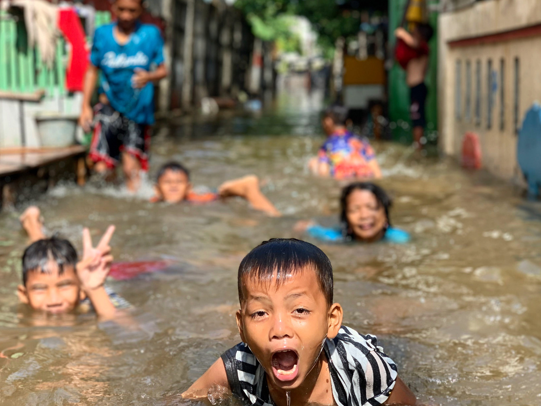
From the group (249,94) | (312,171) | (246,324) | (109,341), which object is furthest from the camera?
(249,94)

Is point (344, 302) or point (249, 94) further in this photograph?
point (249, 94)

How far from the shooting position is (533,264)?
5.19 m

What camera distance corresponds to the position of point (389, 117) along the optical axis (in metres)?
16.5

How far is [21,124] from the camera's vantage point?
860 centimetres

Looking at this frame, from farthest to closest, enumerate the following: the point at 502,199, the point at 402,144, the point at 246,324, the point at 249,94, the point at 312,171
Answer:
the point at 249,94 → the point at 402,144 → the point at 312,171 → the point at 502,199 → the point at 246,324

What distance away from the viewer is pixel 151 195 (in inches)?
310

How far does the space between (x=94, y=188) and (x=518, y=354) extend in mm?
5469

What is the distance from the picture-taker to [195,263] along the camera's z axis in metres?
5.41

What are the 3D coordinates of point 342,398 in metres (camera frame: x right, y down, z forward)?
(0.25, 0.68, 2.98)

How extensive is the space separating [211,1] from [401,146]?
13535 millimetres

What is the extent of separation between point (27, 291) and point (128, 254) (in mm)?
1388

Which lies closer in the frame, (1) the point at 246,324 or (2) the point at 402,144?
(1) the point at 246,324

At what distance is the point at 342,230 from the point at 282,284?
3402 mm

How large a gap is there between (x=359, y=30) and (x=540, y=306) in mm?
20052

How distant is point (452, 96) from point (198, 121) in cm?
813

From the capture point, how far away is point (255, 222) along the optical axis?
6738 mm

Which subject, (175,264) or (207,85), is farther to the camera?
(207,85)

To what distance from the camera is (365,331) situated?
404 cm

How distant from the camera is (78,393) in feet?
10.8

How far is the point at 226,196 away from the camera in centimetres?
725

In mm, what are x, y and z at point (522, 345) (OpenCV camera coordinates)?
(1123, 634, 3837)

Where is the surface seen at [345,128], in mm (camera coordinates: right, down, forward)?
(810, -803, 9240)
